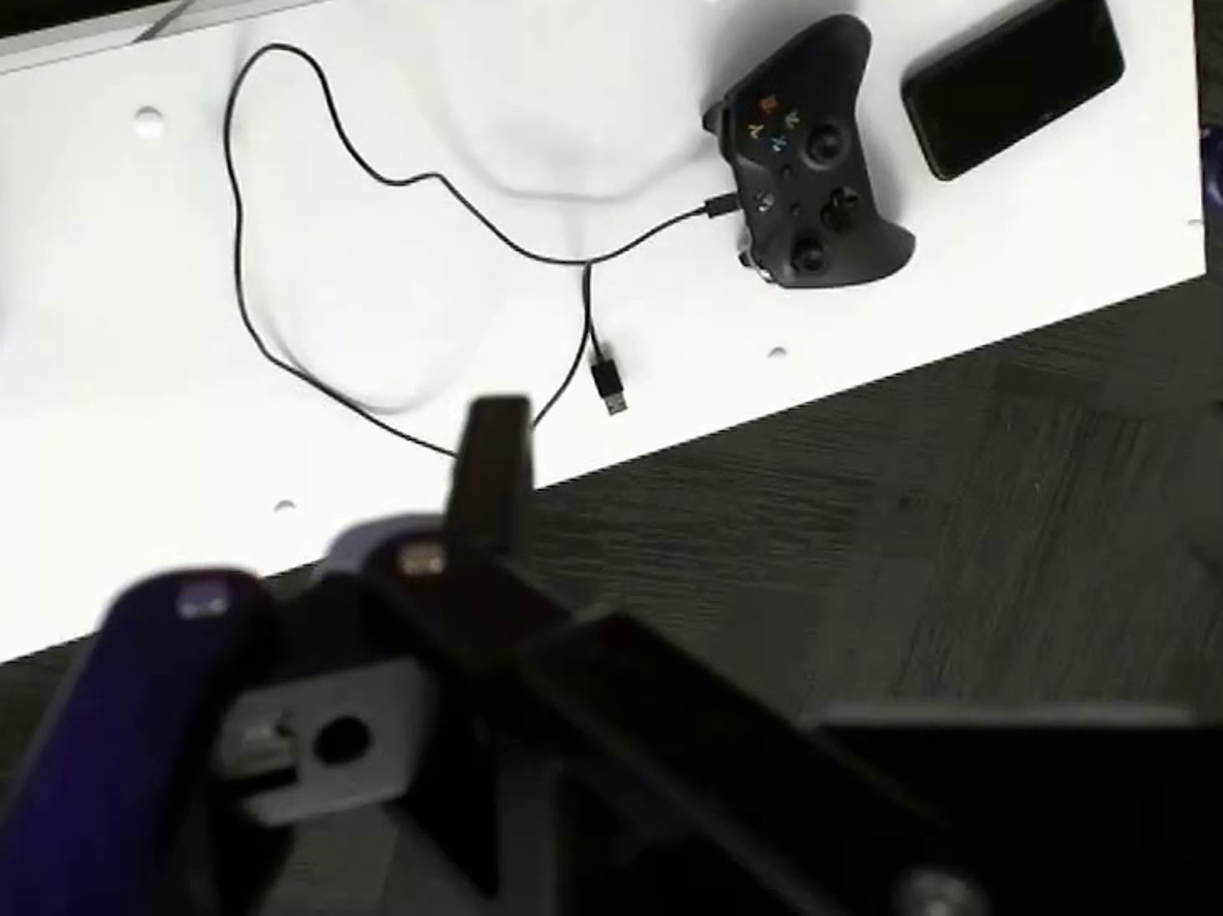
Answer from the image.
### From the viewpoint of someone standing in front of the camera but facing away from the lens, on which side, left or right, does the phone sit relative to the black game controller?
right

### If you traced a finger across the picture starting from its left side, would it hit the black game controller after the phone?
no

